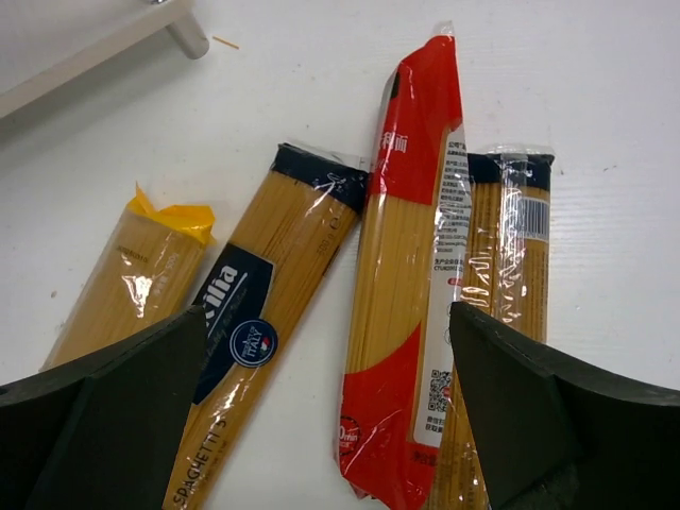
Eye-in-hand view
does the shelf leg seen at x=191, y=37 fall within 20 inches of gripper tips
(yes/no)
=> yes
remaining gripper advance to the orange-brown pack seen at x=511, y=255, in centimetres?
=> Approximately 9.0 centimetres.
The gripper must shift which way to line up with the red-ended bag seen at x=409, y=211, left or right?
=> It's right for the red-ended bag seen at x=409, y=211.
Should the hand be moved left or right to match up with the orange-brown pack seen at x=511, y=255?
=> That's right.
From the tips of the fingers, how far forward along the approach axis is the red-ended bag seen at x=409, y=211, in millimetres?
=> 109 millimetres ahead.
